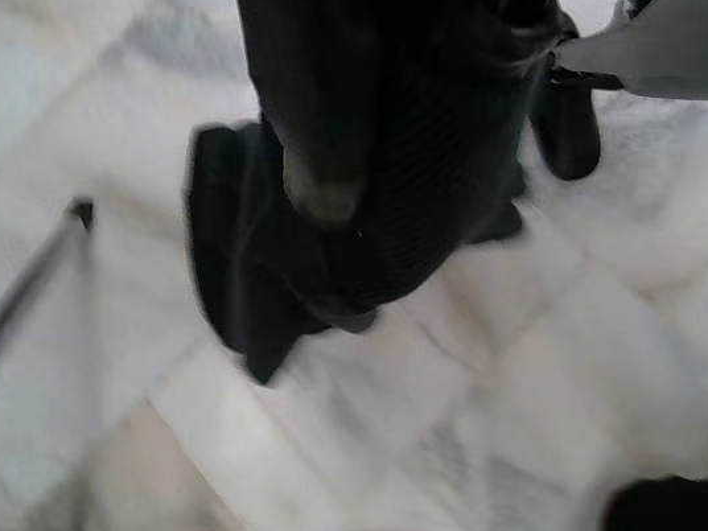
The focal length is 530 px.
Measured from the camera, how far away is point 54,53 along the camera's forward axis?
24.06 inches

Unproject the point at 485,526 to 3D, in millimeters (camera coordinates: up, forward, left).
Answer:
(-324, 656, -163)

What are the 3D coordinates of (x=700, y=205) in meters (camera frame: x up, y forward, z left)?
(0.071, 0.628, -0.408)

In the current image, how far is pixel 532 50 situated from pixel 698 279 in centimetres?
68.0

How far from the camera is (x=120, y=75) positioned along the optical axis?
0.613 metres

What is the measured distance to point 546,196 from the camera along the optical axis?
0.626 m

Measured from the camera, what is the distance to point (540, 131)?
618 mm

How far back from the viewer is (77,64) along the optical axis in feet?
2.008

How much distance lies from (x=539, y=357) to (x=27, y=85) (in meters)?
0.688

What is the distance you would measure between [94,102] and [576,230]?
23.12 inches

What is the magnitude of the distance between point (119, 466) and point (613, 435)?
1.991ft

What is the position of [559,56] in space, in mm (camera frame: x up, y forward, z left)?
(225, 572, -221)

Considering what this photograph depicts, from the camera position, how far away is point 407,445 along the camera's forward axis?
0.646 meters

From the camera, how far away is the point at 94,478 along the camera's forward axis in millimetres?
643

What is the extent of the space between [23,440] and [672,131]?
864 mm

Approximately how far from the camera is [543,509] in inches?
25.77

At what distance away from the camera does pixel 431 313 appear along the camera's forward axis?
0.634 meters

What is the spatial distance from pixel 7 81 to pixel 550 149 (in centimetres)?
64.1
